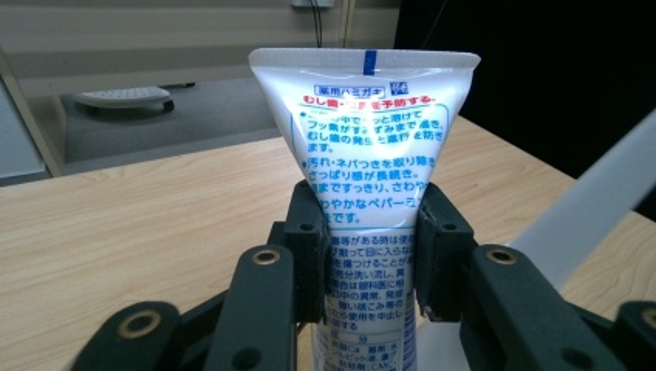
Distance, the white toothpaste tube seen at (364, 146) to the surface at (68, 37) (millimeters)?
1257 mm.
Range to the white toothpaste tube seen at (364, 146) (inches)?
3.5 in.
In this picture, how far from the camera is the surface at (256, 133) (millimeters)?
1556 mm.
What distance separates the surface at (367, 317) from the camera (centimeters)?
8.7 cm.
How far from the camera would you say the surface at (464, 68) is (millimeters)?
93 mm.
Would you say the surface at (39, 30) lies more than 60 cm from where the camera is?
Yes.
